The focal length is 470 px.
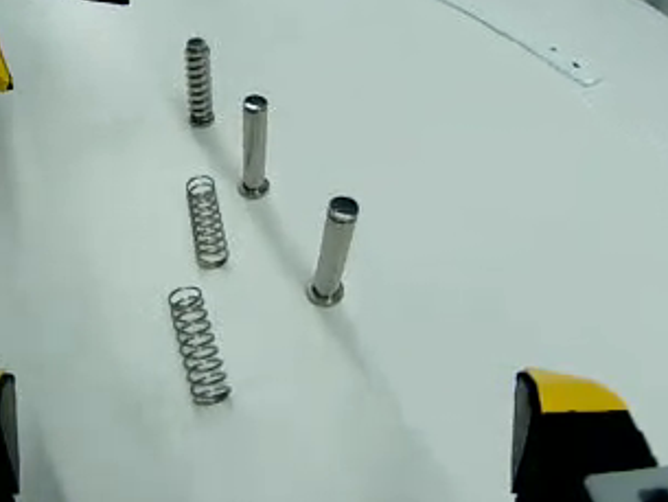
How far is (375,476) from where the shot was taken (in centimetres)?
16.8

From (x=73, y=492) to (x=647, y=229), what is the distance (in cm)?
36.0

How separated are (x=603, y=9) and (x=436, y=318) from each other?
0.70 m

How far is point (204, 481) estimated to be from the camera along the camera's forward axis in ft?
0.52

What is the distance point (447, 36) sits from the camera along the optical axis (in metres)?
0.42

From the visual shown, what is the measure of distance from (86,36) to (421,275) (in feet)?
1.19

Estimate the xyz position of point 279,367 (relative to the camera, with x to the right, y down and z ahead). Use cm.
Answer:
(-2.2, 5.0, 19.3)

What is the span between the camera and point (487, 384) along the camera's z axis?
0.20 metres

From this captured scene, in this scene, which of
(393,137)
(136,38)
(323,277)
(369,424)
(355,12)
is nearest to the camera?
(369,424)

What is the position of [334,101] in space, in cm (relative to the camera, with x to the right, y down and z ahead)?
(0.1, -10.7, 32.1)

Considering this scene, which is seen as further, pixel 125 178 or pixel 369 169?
pixel 369 169

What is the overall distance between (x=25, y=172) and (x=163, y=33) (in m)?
0.20

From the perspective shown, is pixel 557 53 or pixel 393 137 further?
pixel 557 53

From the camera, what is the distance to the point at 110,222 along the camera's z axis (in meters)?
0.23

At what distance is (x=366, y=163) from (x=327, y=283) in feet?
0.34

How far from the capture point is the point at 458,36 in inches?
16.77

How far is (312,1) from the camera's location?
0.44 meters

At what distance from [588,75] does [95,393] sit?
0.51 metres

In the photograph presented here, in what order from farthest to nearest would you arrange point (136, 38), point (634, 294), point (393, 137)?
point (136, 38), point (393, 137), point (634, 294)

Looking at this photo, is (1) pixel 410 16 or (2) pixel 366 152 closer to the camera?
(2) pixel 366 152

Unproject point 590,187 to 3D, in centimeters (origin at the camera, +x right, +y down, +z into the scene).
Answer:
(18.6, -3.7, 29.5)

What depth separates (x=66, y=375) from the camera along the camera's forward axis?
0.561 feet

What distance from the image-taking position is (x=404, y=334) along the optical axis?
211 mm
